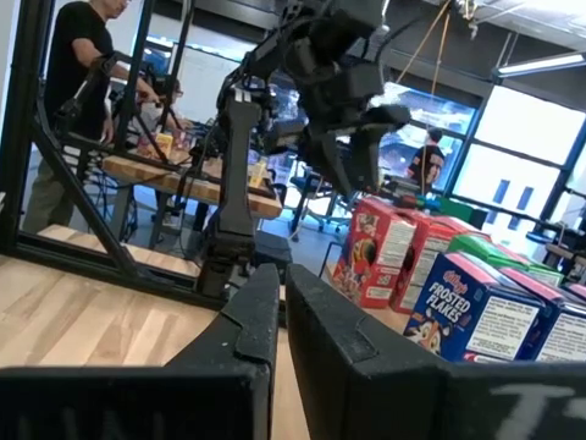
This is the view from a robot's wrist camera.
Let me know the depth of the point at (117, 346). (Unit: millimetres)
Maybe 500 millimetres.

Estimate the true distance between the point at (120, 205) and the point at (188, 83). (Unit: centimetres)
That's roughly 290.6 centimetres.

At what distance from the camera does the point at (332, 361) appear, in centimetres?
Roughly 6.8 centimetres.

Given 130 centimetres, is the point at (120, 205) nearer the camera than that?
no

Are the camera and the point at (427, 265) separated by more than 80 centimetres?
no

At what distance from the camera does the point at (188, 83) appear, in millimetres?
Approximately 4220 millimetres.

